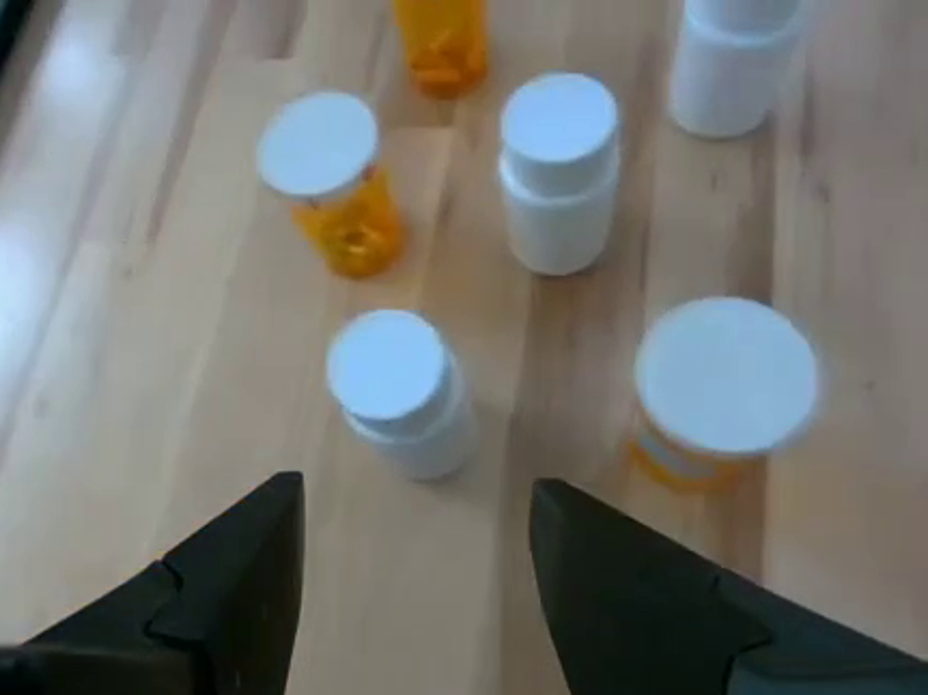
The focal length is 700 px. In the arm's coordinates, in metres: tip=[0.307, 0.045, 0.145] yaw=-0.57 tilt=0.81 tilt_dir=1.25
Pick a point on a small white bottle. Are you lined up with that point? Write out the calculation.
Small white bottle: pixel (395, 377)
Going straight down, the gripper lands at: (508, 622)
Gap right in the picture ≈ -0.022 m
Gap up in the picture ≈ 0.062 m
Picture right, in the arm's axes = (cos(yaw), sin(yaw)) = (cos(-0.57), sin(-0.57)) = (0.842, -0.540)
Picture up, in the arm's axes = (-sin(yaw), cos(yaw)) = (0.540, 0.842)
Move = gap right × picture right + gap up × picture up = -0.022 × (0.842, -0.540) + 0.062 × (0.540, 0.842) = (0.015, 0.064) m
New position = tip + move = (0.307, 0.045) + (0.015, 0.064) = (0.322, 0.109) m
Distance to move = √(0.015² + 0.064²) = 0.066 m
Lined up (within 0.02 m)? 0.066 ≥ 0.02, so no
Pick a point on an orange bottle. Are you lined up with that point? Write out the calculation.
Orange bottle: pixel (457, 76)
Going straight down, the gripper lands at: (508, 622)
Gap right in the picture ≈ 0.000 m
Gap up in the picture ≈ 0.235 m
Picture right, in the arm's axes = (cos(yaw), sin(yaw)) = (cos(-0.57), sin(-0.57)) = (0.842, -0.540)
Picture up, in the arm's axes = (-sin(yaw), cos(yaw)) = (0.540, 0.842)
Move = gap right × picture right + gap up × picture up = 0.000 × (0.842, -0.540) + 0.235 × (0.540, 0.842) = (0.127, 0.198) m
New position = tip + move = (0.307, 0.045) + (0.127, 0.198) = (0.434, 0.243) m
Distance to move = √(0.127² + 0.198²) = 0.235 m
Lined up (within 0.02 m)? 0.235 ≥ 0.02, so no
